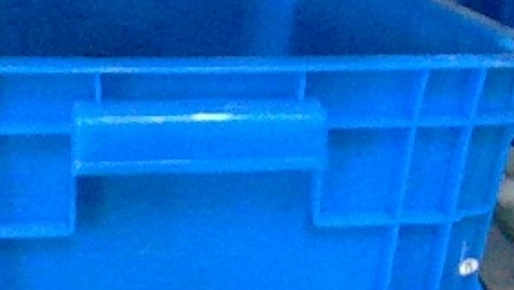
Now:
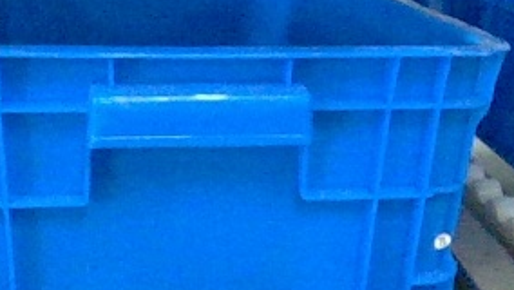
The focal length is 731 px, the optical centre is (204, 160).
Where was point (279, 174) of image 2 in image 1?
[289, 199]
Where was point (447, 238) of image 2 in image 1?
[474, 263]
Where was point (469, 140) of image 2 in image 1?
[503, 156]
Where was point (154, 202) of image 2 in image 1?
[149, 229]
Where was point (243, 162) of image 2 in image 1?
[249, 185]
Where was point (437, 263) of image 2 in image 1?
out of view
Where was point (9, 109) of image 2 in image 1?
out of view
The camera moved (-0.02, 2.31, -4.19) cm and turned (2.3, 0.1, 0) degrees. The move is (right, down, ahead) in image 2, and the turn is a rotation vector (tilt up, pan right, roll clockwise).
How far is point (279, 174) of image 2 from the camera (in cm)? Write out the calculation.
Same point in image 1: (289, 199)
Lens distortion: small
Without the rotation = (289, 199) rotated by (-2.3, -0.1, 0) degrees = (288, 228)
Parallax in y = 228 - 174 = 54 px
Pixels from centre = 228 - 160 = 68 px
Depth = (focal length * move down - pixels from centre * move ahead) / parallax = (731 * 2.31 - 68 * (-4.19)) / 54 = (1688.61 - (-284.92)) / 54 = 1973.53 / 54 = 36.5 cm
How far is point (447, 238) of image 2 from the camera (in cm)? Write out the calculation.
Same point in image 1: (474, 263)
Lens distortion: small
Without the rotation = (474, 263) rotated by (-2.3, -0.1, 0) degrees = (474, 293)
Parallax in y = 293 - 238 = 55 px
Pixels from centre = 293 - 160 = 133 px
Depth = (focal length * move down - pixels from centre * move ahead) / parallax = (731 * 2.31 - 133 * (-4.19)) / 55 = (1688.61 - (-557.27)) / 55 = 2245.88 / 55 = 40.8 cm
